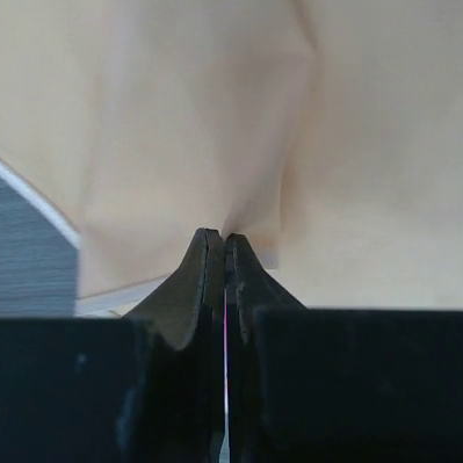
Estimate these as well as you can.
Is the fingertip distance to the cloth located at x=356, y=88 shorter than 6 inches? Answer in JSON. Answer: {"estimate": true}
